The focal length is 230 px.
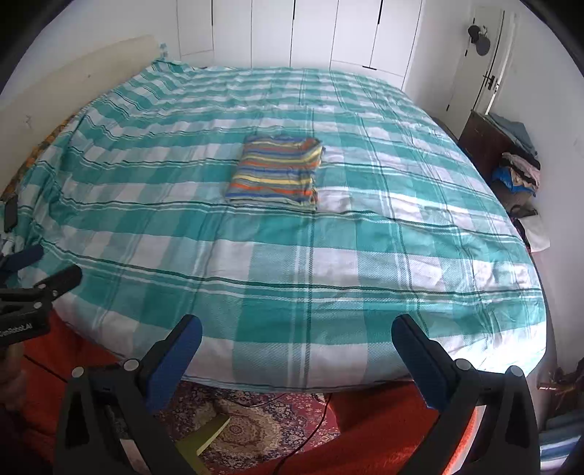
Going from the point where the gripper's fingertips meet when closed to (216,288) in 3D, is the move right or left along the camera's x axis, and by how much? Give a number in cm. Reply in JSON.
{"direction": "left", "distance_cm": 12.3}

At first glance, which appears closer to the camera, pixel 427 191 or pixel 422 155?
pixel 427 191

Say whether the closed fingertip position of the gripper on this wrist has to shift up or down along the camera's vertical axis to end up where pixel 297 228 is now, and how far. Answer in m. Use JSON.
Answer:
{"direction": "up", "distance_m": 0.076}

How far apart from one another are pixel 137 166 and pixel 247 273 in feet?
1.758

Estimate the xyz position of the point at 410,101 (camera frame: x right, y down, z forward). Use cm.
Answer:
(71.5, -91.9, 102.3)

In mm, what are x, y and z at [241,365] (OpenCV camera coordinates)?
(-71, 152, 264)

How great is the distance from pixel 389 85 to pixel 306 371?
182.2cm

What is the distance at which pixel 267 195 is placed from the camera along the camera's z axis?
1.495 feet

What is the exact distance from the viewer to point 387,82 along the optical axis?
1.283 meters

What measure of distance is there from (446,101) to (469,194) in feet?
9.528

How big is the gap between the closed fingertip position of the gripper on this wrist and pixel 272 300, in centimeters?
20.5

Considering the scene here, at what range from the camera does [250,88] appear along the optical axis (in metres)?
0.935

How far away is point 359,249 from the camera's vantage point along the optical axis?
0.392 m

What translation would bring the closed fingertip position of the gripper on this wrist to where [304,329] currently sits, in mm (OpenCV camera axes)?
(13, 71, 167)

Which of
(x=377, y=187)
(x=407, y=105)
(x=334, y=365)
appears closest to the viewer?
(x=334, y=365)

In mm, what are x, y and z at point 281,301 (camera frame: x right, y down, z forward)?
(-19, 76, 326)

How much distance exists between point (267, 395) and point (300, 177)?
67.0cm

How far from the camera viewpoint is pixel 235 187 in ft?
1.494

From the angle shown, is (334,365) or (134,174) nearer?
(334,365)

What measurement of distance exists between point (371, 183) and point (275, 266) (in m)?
0.316

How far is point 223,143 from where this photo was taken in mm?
592

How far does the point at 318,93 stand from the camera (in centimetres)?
88.9

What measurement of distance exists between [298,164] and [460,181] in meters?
0.531

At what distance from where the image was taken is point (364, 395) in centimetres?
28.6

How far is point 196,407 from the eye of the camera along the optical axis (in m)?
0.577

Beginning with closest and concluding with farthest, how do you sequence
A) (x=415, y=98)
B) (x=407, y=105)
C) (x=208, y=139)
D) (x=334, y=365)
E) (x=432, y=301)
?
1. (x=334, y=365)
2. (x=432, y=301)
3. (x=208, y=139)
4. (x=407, y=105)
5. (x=415, y=98)

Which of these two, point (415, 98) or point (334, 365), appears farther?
point (415, 98)
